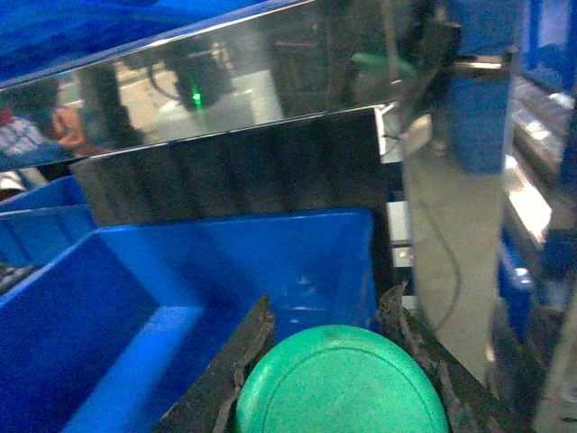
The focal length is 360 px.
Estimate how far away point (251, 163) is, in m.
0.464
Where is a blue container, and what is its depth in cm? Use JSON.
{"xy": [180, 271], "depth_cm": 57.9}
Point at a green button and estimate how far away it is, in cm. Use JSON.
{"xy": [341, 382], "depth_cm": 7.0}
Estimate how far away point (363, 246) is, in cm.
38.0
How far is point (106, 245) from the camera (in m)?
0.596
